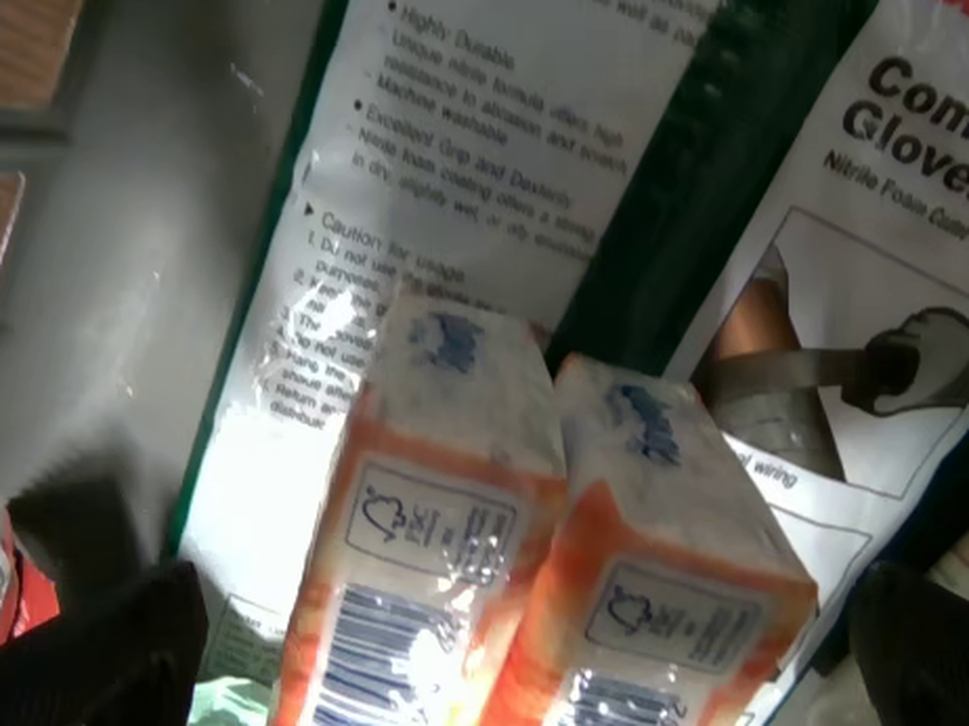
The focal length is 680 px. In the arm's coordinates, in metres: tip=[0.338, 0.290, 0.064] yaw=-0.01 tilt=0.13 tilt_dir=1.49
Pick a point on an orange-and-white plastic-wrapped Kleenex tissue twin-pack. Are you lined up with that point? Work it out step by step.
Orange-and-white plastic-wrapped Kleenex tissue twin-pack: at (449, 489)
Where the gripper would land: (516, 598)
Error right in the image ≈ -0.006 m
Error up in the image ≈ 0.028 m
Image right, in the arm's axes = (cos(yaw), sin(yaw)) = (cos(-0.01), sin(-0.01)) = (1.000, -0.010)
Image up, in the arm's axes = (-sin(yaw), cos(yaw)) = (0.010, 1.000)
Move = error right * image right + error up * image up = -0.006 * (1.000, -0.010) + 0.028 * (0.010, 1.000) = (-0.006, 0.028) m
Target = tip + move = (0.338, 0.290) + (-0.006, 0.028) = (0.332, 0.318) m
Distance to move = sqrt((-0.006)^2 + 0.028^2) = 0.029 m
Lined up (within 0.02 m)? 0.029 >= 0.02, so no
